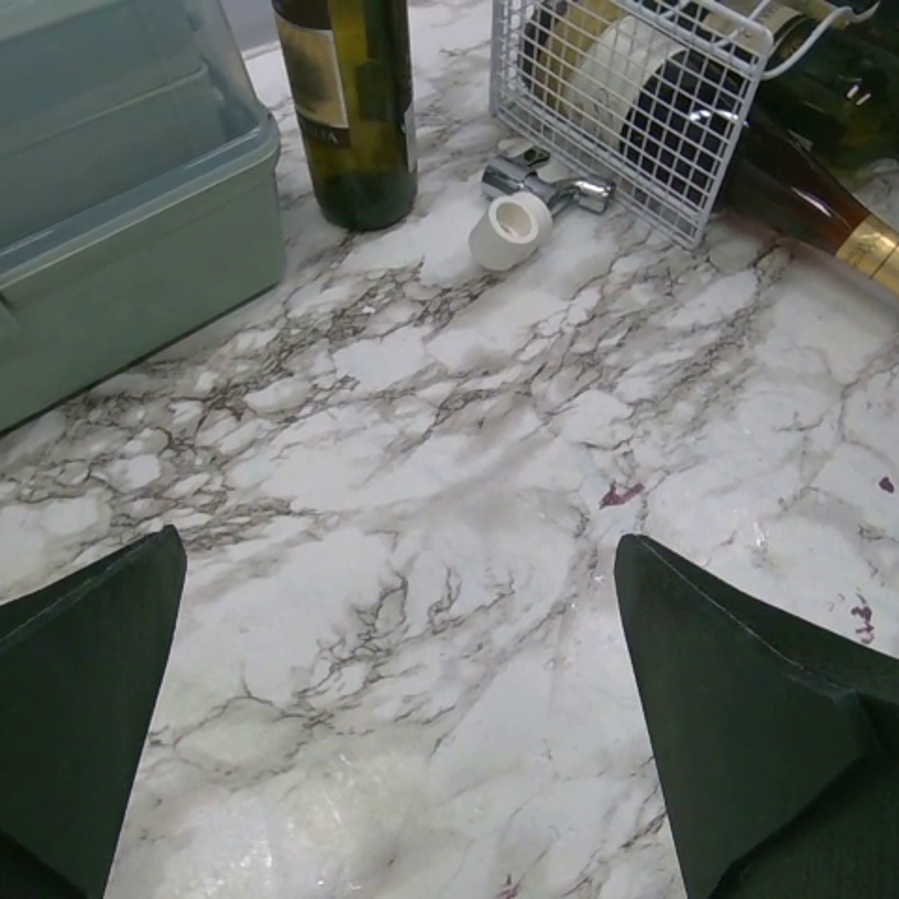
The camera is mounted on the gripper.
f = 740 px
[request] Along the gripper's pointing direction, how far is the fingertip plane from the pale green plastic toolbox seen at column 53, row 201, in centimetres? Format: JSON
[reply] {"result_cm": 24.1}
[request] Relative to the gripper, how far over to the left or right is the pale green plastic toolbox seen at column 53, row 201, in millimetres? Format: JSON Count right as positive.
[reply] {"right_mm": -176}
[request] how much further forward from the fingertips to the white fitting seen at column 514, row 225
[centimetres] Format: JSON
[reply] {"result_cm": 32.2}
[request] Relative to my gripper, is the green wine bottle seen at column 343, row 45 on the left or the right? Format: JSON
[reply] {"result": "left"}
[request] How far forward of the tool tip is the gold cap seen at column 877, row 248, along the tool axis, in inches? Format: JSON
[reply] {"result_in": 11.3}
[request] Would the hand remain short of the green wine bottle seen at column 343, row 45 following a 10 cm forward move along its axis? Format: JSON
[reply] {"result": true}
